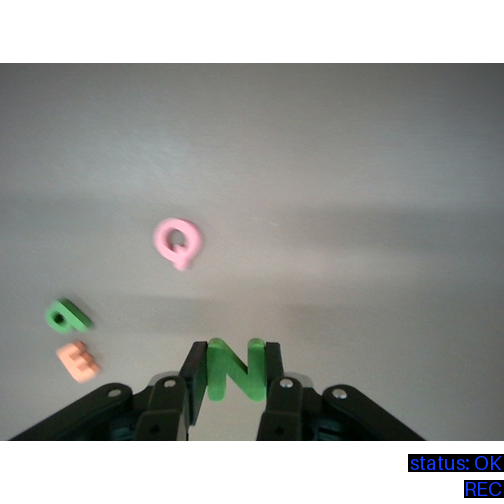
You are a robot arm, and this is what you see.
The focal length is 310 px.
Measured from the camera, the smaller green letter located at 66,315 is 10 inches away.
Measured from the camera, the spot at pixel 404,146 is 8 inches away.
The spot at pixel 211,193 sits 9 inches from the camera.
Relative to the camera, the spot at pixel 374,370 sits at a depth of 10 inches.
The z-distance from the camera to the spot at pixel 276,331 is 10 inches.
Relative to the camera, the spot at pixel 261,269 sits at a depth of 9 inches.
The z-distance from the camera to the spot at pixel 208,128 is 9 inches.
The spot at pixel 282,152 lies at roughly 9 inches from the camera.
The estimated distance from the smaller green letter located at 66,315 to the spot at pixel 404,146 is 12 inches.
